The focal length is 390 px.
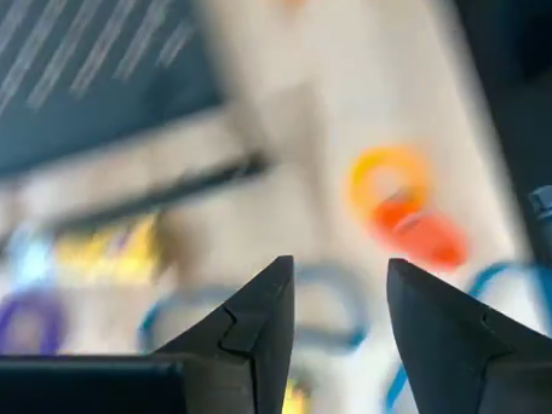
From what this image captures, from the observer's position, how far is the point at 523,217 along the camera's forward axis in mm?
239

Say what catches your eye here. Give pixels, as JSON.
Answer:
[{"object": "orange band", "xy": [417, 234]}]

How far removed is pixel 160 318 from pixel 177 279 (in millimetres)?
28

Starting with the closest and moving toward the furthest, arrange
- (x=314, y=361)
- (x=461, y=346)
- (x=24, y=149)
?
(x=461, y=346) < (x=314, y=361) < (x=24, y=149)

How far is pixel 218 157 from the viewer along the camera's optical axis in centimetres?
26.9

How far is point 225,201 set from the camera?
26.5cm

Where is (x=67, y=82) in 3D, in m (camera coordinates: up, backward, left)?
(0.088, -0.288, 0.147)

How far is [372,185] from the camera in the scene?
0.252m

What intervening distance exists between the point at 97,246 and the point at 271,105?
152mm

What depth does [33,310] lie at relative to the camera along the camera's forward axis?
0.274 meters

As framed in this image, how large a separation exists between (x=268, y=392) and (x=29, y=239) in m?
0.266

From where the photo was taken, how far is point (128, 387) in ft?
0.118

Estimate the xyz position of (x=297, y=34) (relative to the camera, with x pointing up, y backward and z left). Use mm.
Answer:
(119, -271, -15)

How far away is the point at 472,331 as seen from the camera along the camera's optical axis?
6.2cm

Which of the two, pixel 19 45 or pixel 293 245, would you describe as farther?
pixel 19 45

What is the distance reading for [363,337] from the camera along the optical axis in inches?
9.52

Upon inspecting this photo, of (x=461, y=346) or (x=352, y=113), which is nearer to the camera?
(x=461, y=346)

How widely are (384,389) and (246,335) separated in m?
0.207
